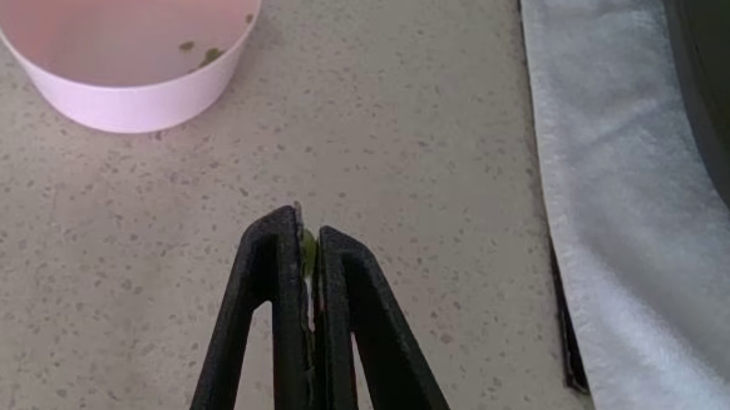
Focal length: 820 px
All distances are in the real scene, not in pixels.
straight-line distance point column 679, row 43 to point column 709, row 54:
0.8 in.
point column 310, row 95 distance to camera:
15.4 in.
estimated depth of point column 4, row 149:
13.7 in.
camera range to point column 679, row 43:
13.6 in.
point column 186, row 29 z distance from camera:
15.7 in.
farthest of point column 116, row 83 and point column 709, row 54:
Point column 116, row 83.
